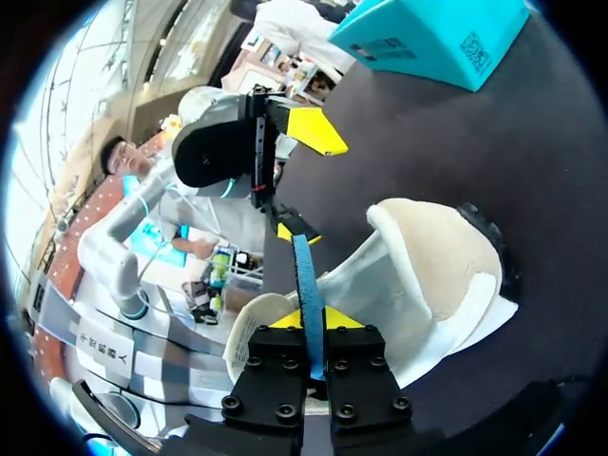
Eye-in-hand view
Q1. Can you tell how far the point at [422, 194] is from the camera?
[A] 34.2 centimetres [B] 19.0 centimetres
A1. B

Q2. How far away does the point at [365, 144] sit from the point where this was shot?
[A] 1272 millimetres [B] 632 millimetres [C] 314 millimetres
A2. C

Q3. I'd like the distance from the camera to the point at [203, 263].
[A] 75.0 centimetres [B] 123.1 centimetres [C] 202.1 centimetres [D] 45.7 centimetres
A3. C

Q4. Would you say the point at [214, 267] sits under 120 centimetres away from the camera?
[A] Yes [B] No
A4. B

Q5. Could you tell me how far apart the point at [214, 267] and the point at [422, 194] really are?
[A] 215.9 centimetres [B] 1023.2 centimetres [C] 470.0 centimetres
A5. A

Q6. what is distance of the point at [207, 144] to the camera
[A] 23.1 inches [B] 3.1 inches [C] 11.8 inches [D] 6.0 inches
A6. D

